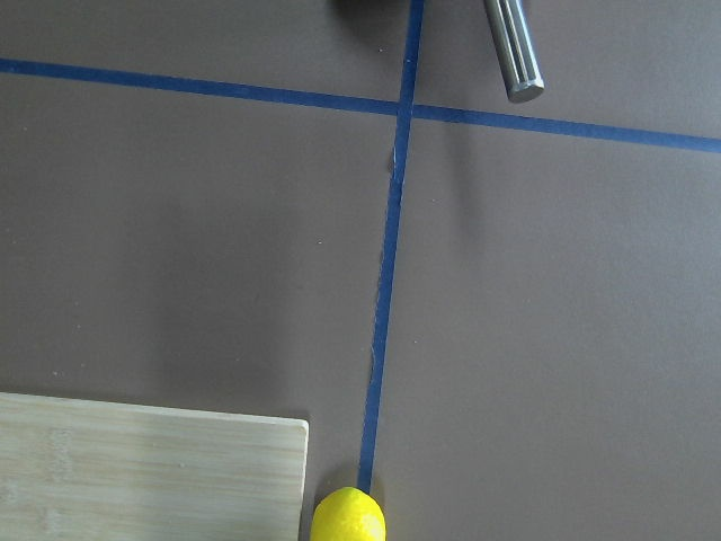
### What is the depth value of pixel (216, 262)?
15.1in

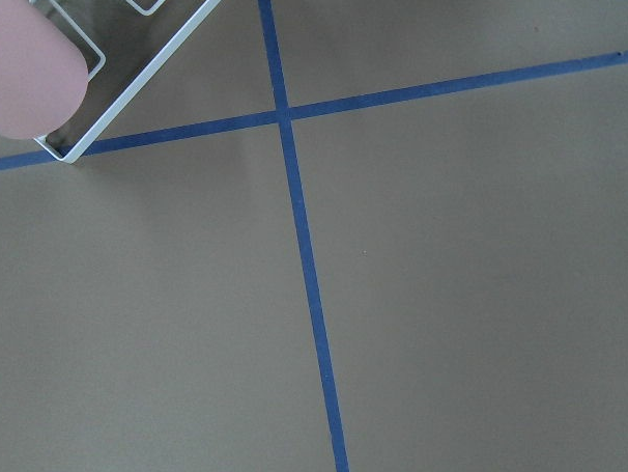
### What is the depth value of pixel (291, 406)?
14.7in

